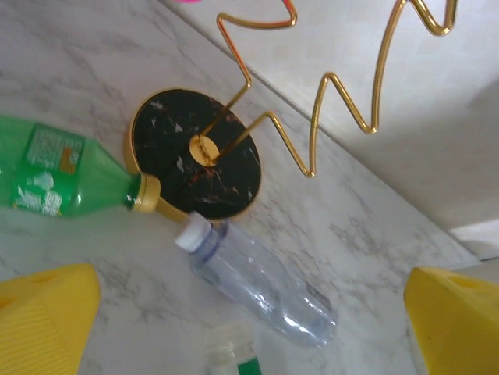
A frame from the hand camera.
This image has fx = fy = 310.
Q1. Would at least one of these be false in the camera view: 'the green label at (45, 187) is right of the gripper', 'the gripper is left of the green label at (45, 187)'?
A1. yes

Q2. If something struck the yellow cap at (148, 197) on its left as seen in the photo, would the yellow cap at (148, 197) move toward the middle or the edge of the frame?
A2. the middle

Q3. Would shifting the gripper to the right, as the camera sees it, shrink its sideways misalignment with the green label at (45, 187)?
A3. no

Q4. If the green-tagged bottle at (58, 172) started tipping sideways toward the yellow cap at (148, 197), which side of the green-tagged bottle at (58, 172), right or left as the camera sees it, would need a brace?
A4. right

